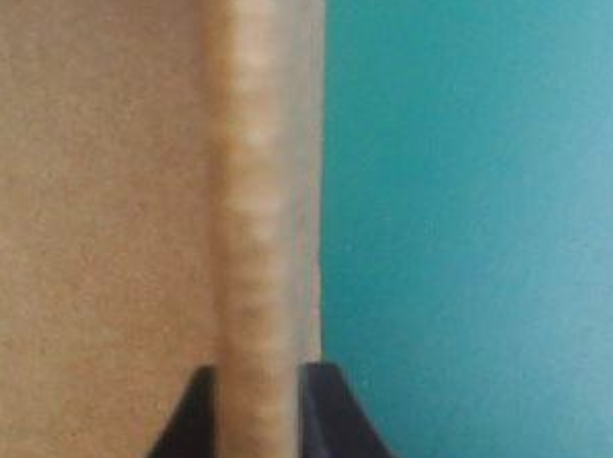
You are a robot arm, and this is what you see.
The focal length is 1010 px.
### Is the camera more than 82 mm away from the spot at pixel (142, 189)? Write 1 for yes and 0 for no.
1

### Is the camera more than 90 mm away from the spot at pixel (19, 249)? Write 1 for yes and 0 for no.
1

### Is the camera more than 690 mm away from the spot at pixel (363, 37)? Write 1 for yes and 0 for no.
0

### Is the camera more than 100 mm away from the spot at pixel (35, 40)? Write 1 for yes and 0 for no.
1

### Is the camera more than 600 mm away from the spot at pixel (437, 350)? Write 1 for yes and 0 for no.
0

